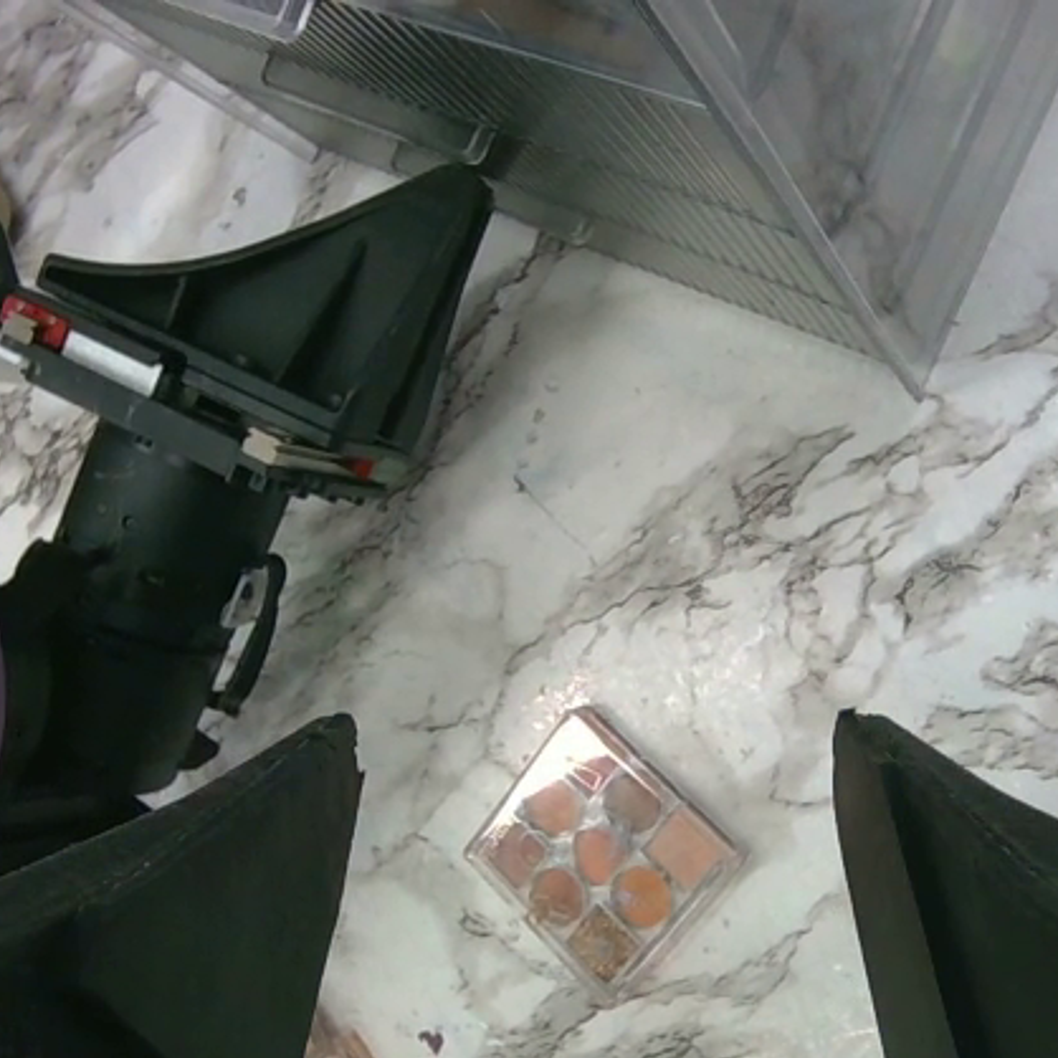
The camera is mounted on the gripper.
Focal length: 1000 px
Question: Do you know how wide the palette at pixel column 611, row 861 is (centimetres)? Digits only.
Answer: 7.1

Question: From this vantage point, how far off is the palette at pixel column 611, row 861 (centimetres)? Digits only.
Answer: 31.1

